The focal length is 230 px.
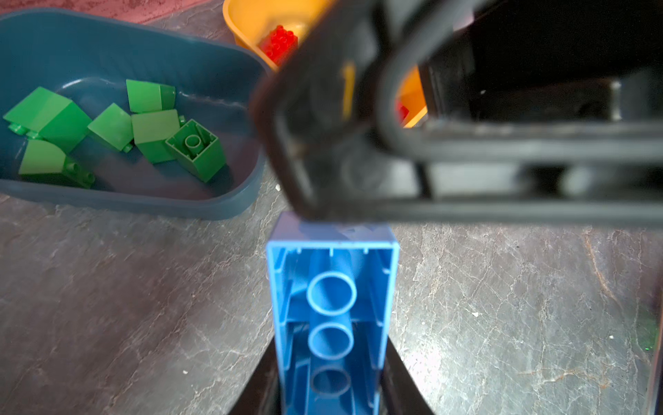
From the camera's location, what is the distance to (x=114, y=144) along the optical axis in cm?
22.2

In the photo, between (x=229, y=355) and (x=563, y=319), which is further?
(x=563, y=319)

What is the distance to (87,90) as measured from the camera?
253 mm

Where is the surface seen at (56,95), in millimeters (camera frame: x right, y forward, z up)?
(-250, 214, 95)

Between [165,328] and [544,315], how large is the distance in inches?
15.11

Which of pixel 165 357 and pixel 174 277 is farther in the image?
pixel 174 277

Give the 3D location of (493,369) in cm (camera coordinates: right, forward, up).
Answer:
(16.3, 23.1, -15.1)

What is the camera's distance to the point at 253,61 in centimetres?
23.3

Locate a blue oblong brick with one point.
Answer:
(332, 305)

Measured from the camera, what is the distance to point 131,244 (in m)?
0.213

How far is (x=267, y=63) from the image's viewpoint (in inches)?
9.09

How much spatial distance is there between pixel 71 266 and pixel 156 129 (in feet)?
0.430

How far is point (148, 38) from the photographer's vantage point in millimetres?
224

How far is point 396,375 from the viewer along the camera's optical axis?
6.8 centimetres

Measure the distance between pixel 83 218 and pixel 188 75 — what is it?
166mm

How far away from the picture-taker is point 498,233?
11.38 inches

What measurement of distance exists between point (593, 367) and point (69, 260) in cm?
52.3

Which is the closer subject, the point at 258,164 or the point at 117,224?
the point at 258,164
